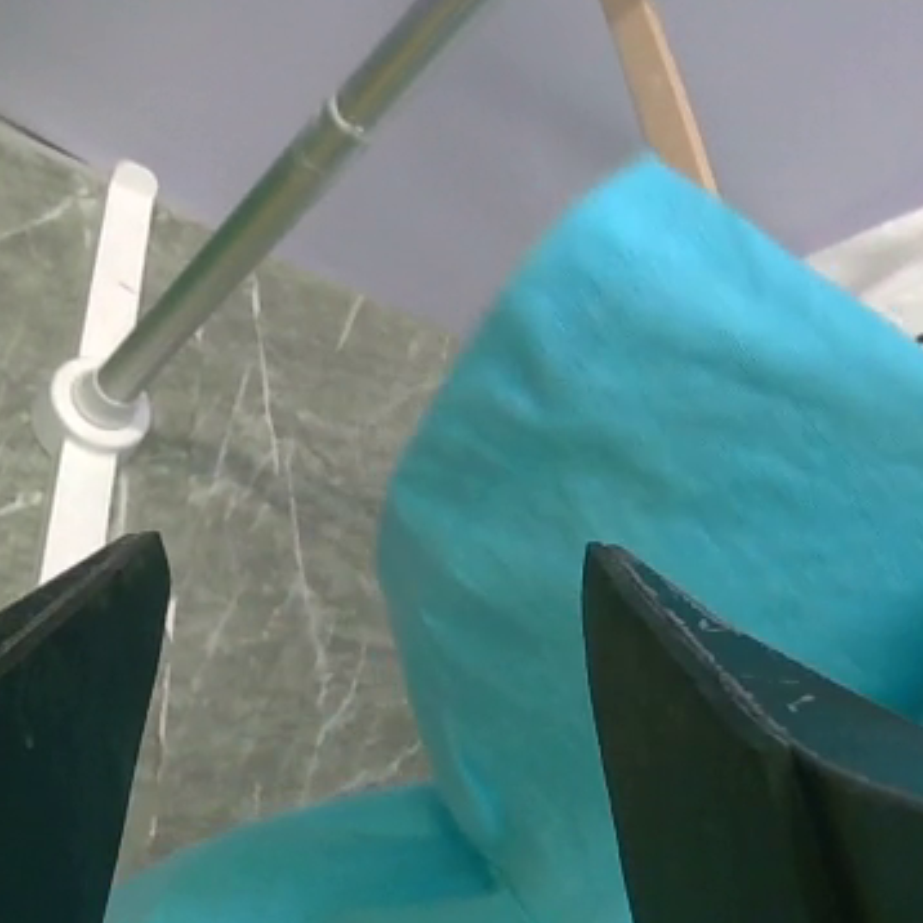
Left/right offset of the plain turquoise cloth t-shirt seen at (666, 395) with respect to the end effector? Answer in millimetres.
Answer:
Right 49mm.
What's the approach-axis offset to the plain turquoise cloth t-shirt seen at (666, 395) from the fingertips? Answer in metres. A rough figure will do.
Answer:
0.04m.
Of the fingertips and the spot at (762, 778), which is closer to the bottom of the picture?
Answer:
The spot at (762, 778).
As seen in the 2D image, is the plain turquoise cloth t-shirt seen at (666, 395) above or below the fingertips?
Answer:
Above.
